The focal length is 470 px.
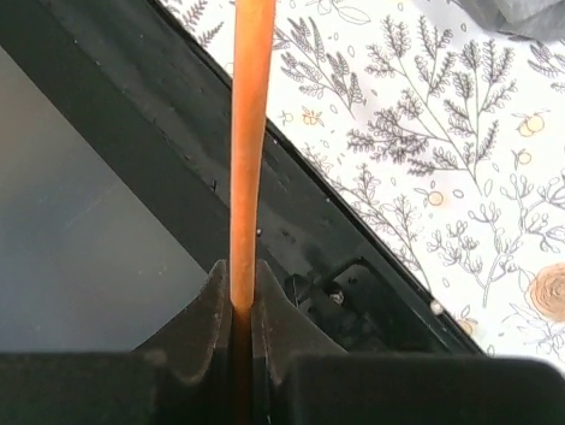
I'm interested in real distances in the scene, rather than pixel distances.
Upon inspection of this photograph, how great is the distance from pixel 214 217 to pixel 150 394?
0.330 m

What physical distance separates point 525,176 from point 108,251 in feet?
1.054

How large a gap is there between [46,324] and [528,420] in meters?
0.502

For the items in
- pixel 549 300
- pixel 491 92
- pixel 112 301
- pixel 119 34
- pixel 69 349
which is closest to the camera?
pixel 491 92

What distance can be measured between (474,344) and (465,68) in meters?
0.183

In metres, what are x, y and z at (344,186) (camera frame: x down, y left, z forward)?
(-0.018, -0.041, 0.323)

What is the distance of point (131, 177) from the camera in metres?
0.371

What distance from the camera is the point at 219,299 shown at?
0.105m

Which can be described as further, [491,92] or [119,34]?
[119,34]

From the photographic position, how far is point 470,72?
0.280 meters

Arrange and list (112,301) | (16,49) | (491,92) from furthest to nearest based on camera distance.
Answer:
(112,301), (16,49), (491,92)

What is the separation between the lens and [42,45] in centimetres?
35.7

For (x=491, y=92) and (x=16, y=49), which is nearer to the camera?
(x=491, y=92)

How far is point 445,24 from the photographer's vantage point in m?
0.276

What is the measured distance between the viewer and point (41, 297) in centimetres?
44.6

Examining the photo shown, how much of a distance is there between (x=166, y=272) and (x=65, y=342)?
157 mm

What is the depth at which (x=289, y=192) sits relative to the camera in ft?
1.109

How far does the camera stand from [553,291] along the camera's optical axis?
0.306 metres

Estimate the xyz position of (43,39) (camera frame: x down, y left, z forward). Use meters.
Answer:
(-0.136, 0.188, 0.356)

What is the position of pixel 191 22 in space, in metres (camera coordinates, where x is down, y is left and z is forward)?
(-0.130, 0.062, 0.317)

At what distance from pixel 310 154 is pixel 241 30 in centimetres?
25.3

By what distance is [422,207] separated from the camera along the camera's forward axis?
313 mm

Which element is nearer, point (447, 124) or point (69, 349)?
point (447, 124)
